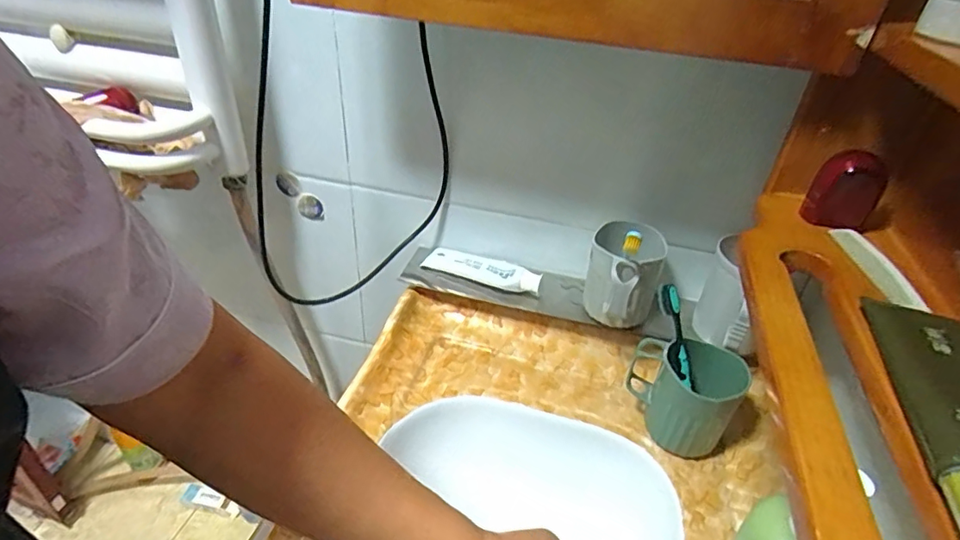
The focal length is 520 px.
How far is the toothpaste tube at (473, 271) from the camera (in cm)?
71.2
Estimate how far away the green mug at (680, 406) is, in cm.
56.9
